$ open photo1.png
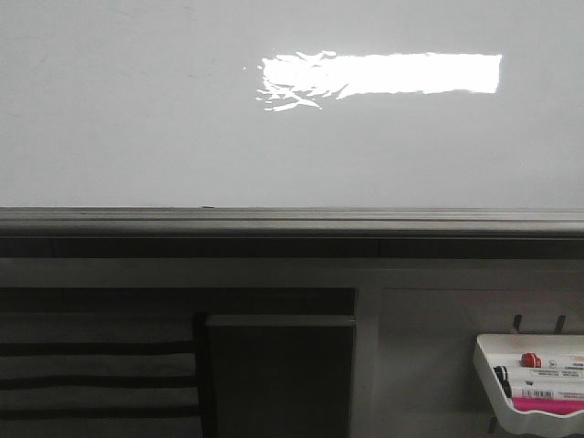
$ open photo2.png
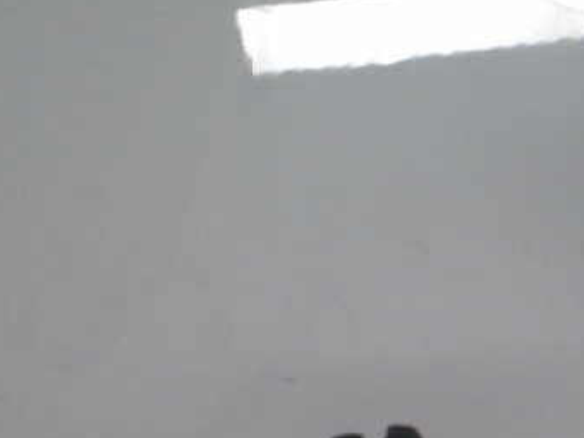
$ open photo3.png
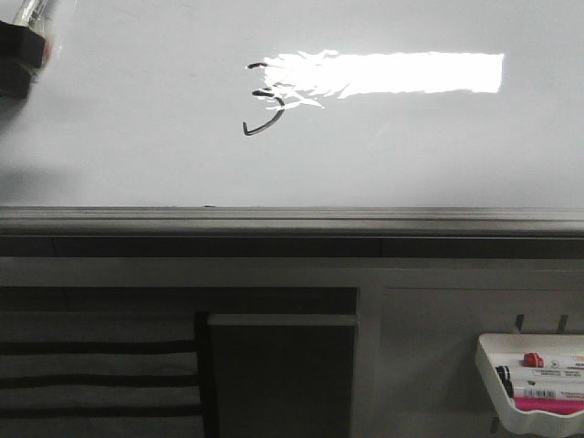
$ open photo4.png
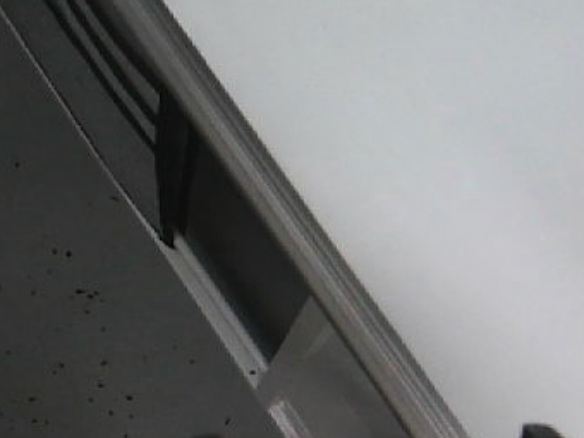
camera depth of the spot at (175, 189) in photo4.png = 616 millimetres.
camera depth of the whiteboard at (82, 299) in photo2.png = 344 millimetres.
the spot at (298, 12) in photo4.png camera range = 315 millimetres.
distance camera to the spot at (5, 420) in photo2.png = 339 millimetres.
